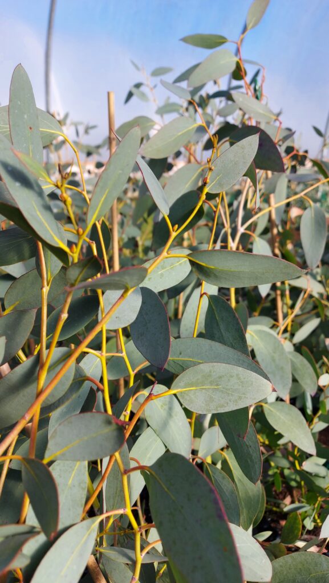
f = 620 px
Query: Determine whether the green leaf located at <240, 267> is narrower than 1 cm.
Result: no
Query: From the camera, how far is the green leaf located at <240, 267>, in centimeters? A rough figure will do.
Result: around 38 cm
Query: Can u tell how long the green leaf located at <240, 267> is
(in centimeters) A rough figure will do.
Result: around 7 cm
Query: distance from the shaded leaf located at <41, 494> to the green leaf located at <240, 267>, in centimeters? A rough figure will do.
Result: around 17 cm
